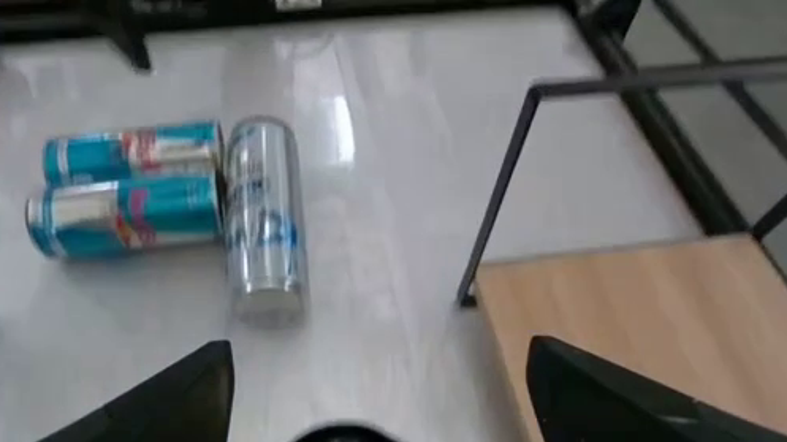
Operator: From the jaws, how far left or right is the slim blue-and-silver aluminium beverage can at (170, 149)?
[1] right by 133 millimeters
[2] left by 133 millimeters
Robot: 2
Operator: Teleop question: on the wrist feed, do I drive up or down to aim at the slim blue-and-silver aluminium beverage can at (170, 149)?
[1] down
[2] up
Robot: 2
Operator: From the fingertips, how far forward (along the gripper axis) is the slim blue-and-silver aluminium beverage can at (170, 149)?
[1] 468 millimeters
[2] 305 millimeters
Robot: 2
